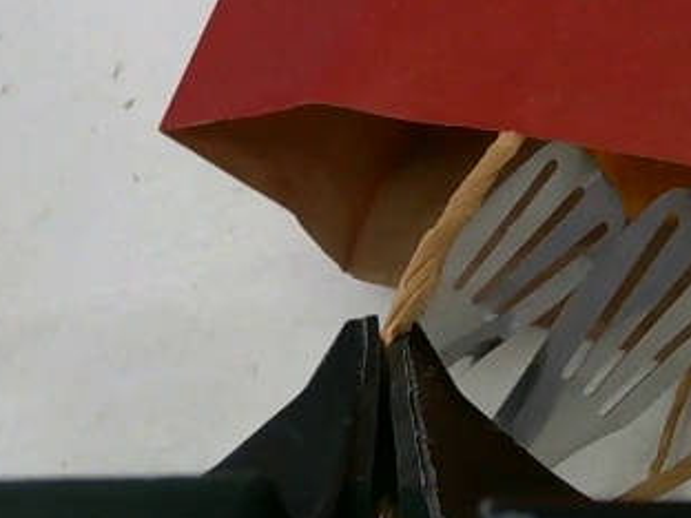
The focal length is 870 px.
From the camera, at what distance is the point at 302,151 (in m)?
0.280

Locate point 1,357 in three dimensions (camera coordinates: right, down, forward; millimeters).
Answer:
(-169, 48, 440)

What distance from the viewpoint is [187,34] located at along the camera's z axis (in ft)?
1.500

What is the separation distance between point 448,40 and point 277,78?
0.134 feet

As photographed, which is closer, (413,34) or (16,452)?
(413,34)

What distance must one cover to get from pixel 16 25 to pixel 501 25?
46.1cm

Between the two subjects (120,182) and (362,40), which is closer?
(362,40)

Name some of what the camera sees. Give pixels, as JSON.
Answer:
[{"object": "cord handle", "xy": [428, 266]}]

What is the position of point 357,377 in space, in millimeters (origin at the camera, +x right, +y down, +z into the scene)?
(2, 16, 118)

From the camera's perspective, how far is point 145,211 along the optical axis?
1.400 ft

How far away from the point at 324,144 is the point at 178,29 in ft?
0.684

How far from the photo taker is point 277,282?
372 millimetres

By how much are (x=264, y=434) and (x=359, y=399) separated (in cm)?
1.5

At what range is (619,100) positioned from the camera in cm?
13.9

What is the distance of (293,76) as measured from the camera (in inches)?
6.94

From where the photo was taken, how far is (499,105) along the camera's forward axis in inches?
5.73

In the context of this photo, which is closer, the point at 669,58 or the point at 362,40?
the point at 669,58

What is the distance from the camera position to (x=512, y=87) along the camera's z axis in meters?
0.146
